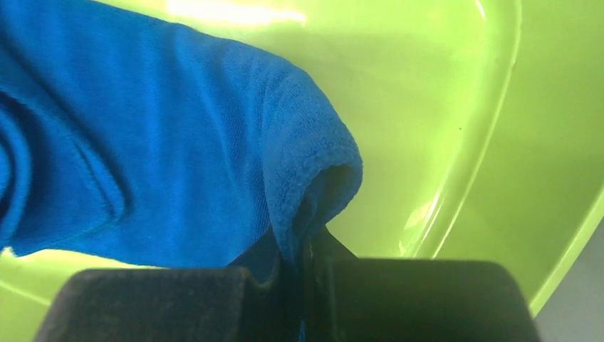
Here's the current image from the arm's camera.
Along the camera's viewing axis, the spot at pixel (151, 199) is 179mm out.
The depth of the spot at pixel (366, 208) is 213mm.
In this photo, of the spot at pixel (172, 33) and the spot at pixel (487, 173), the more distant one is the spot at pixel (487, 173).
